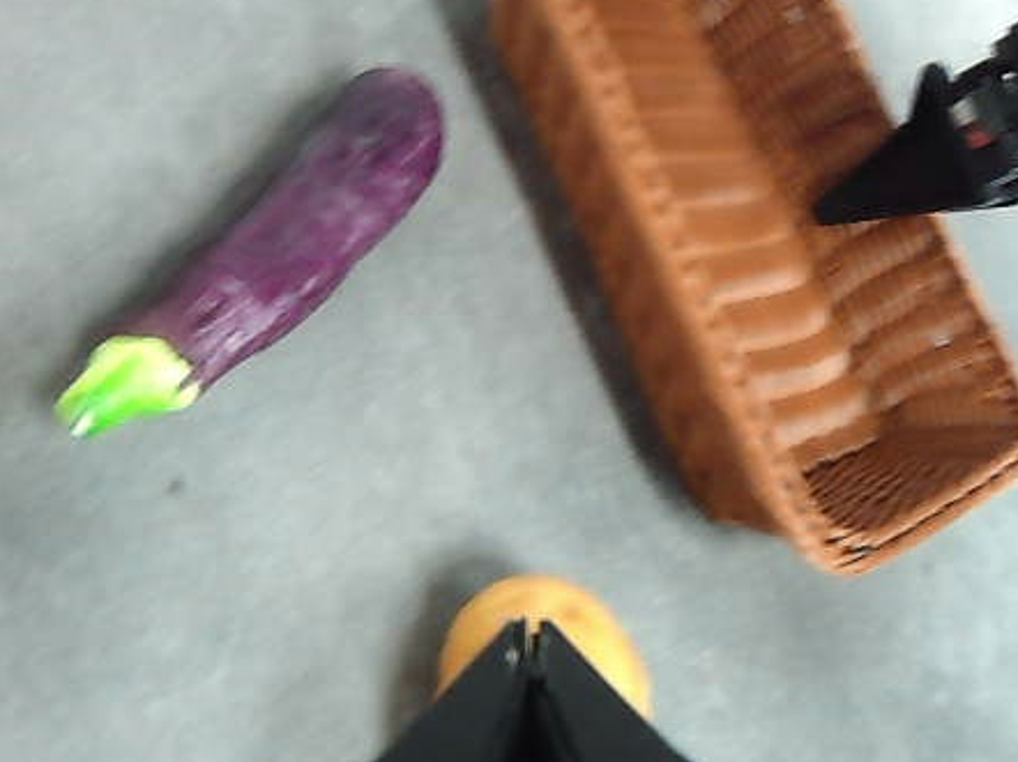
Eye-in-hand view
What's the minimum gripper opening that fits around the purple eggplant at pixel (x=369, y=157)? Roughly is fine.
3 centimetres
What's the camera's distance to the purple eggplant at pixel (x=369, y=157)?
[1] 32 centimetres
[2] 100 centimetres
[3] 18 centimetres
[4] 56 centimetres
1
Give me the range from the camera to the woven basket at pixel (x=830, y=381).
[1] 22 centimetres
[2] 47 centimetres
2
